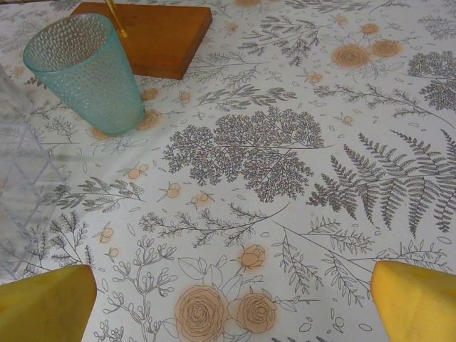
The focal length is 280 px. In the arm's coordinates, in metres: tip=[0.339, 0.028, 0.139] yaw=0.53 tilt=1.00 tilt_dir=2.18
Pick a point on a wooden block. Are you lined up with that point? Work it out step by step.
Wooden block: at (165, 37)
Going straight down, the gripper lands at: (254, 312)
Offset right in the picture ≈ -0.091 m
Offset up in the picture ≈ 0.311 m
Picture right, in the arm's axes = (cos(yaw), sin(yaw)) = (cos(0.53), sin(0.53)) = (0.863, 0.506)
Picture up, in the arm's axes = (-sin(yaw), cos(yaw)) = (-0.506, 0.863)
Move = offset right * picture right + offset up * picture up = -0.091 * (0.863, 0.506) + 0.311 * (-0.506, 0.863) = (-0.236, 0.222) m
Goal = tip + move = (0.339, 0.028) + (-0.236, 0.222) = (0.103, 0.250) m
Length of the move = sqrt((-0.236)^2 + 0.222^2) = 0.324 m
Lined up (within 0.02 m)? 0.324 >= 0.02, so no
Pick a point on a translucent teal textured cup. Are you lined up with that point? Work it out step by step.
Translucent teal textured cup: at (76, 56)
Going straight down, the gripper lands at: (254, 312)
Offset right in the picture ≈ -0.153 m
Offset up in the picture ≈ 0.216 m
Picture right, in the arm's axes = (cos(yaw), sin(yaw)) = (cos(0.53), sin(0.53)) = (0.863, 0.506)
Picture up, in the arm's axes = (-sin(yaw), cos(yaw)) = (-0.506, 0.863)
Move = offset right * picture right + offset up * picture up = -0.153 * (0.863, 0.506) + 0.216 * (-0.506, 0.863) = (-0.241, 0.109) m
Goal = tip + move = (0.339, 0.028) + (-0.241, 0.109) = (0.098, 0.137) m
Length of the move = sqrt((-0.241)^2 + 0.109^2) = 0.265 m
Lined up (within 0.02 m)? 0.265 >= 0.02, so no
